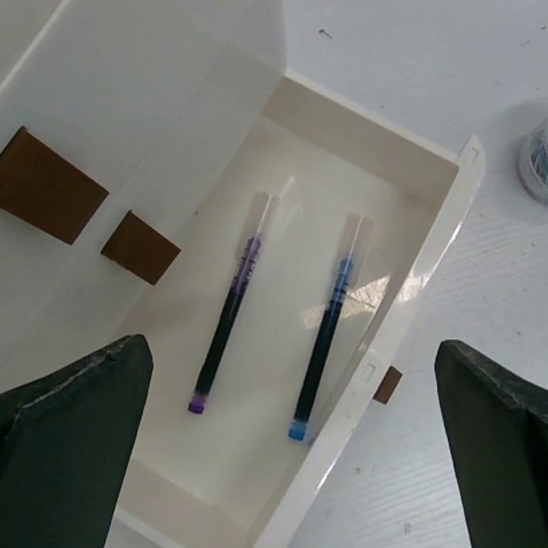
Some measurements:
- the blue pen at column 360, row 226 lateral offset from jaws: right by 37mm
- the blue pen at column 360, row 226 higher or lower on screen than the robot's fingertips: higher
